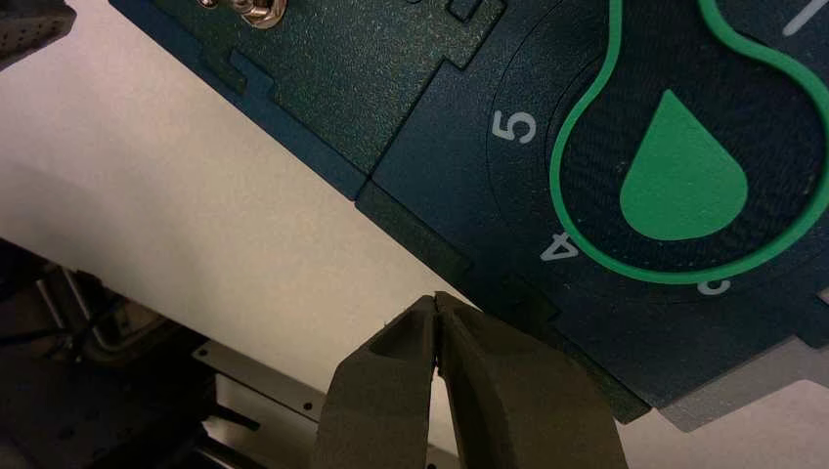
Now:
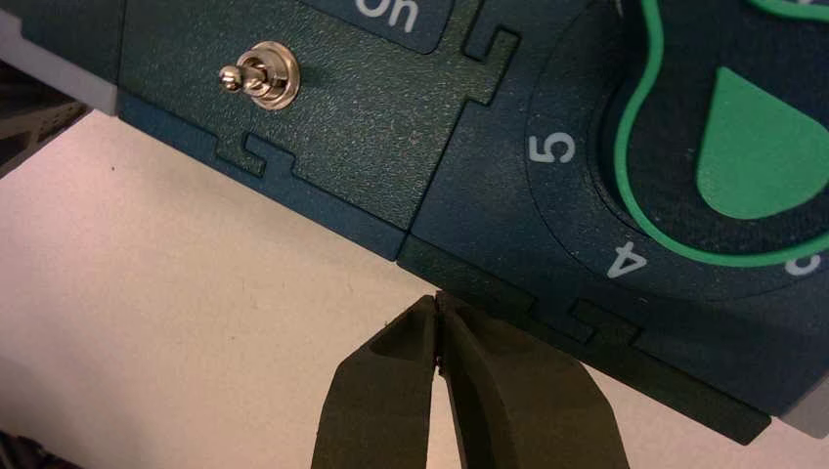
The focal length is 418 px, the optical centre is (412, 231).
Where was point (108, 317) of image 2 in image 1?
[160, 117]
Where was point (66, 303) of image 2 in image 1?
[115, 104]
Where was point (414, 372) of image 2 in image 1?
on the gripper
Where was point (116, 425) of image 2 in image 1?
[172, 254]
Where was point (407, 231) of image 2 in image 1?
moved
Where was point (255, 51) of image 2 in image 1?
out of view
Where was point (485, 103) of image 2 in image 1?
moved
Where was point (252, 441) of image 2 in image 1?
[321, 263]
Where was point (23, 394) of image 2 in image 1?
[78, 222]
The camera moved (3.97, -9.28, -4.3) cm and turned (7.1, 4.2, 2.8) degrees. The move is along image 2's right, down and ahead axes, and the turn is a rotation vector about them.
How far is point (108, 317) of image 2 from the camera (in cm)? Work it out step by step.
Same point in image 1: (160, 117)
Lens distortion: small
With the camera's turn undone = (160, 117) rotated by (-7.1, -4.2, -2.8) degrees = (119, 180)
Shift in y = 180 - 317 = -137 px
Pixels from centre = 180 - 231 = -51 px
Depth = (focal length * move down - pixels from centre * move ahead) / shift = (418 * (-9.28) - (-51) * (-4.3)) / (-137) = (-3879.04 - 219.3) / (-137) = -4098.34 / (-137) = 29.9 cm
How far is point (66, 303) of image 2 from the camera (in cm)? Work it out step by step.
Same point in image 1: (115, 104)
Lens distortion: small
With the camera's turn undone = (115, 104) rotated by (-7.1, -4.2, -2.8) degrees = (71, 169)
Shift in y = 169 - 303 = -134 px
Pixels from centre = 169 - 231 = -62 px
Depth = (focal length * move down - pixels from centre * move ahead) / shift = (418 * (-9.28) - (-62) * (-4.3)) / (-134) = (-3879.04 - 266.6) / (-134) = -4145.64 / (-134) = 30.9 cm
